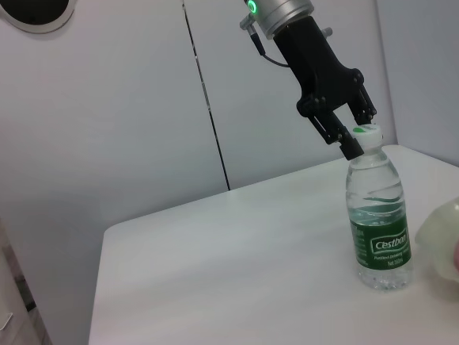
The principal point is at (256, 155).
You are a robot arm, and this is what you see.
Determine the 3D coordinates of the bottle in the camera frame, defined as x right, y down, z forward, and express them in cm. (12.0, 3.7, 48.5)
